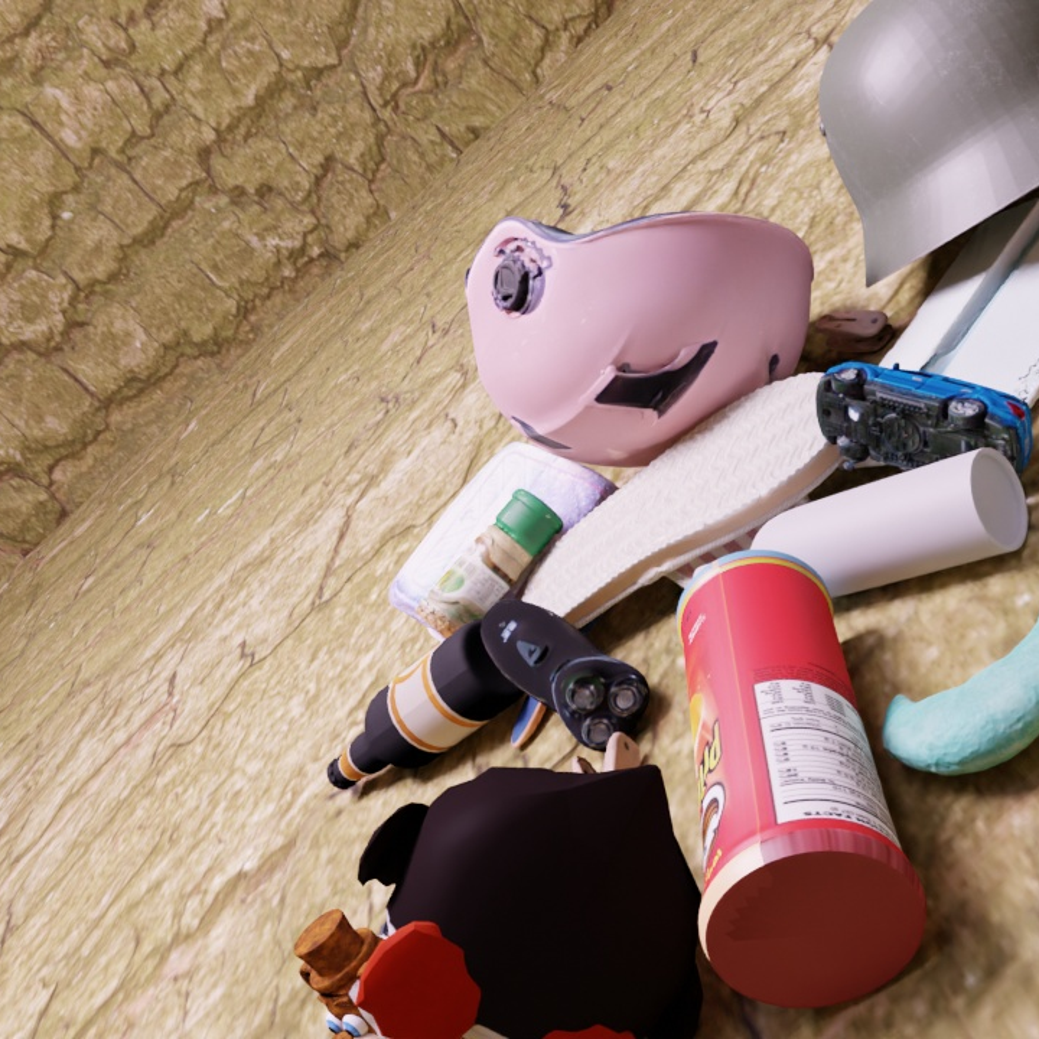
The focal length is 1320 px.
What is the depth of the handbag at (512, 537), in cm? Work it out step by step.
Edges: (405, 614), (568, 460)
True size parallel to the image plane ≈ 16.2 cm
Size in the image = √((568 - 405)² + (614 - 460)²) = 224 px
Distance from the camera = focal length · true size / size in the image = 1320 · 16.2 / 224 = 95.5 cm
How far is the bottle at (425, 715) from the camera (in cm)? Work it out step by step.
Edges: (330, 782), (493, 661)
True size parallel to the image plane ≈ 13.6 cm
Size in the image = √((493 - 330)² + (782 - 661)²) = 203 px
Distance from the camera = focal length · true size / size in the image = 1320 · 13.6 / 203 = 88.4 cm
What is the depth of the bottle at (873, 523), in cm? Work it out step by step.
Edges: (750, 550), (1018, 479)
True size parallel to the image plane ≈ 14.7 cm
Size in the image = √((1018 - 750)² + (550 - 479)²) = 277 px
Distance from the camera = focal length · true size / size in the image = 1320 · 14.7 / 277 = 70.1 cm
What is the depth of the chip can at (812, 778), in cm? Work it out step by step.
Edges: (789, 556), (818, 1006)
True size parallel to the image plane ≈ 20.0 cm
Size in the image = √((818 - 789)² + (1006 - 556)²) = 451 px
Distance from the camera = focal length · true size / size in the image = 1320 · 20.0 / 451 = 58.5 cm
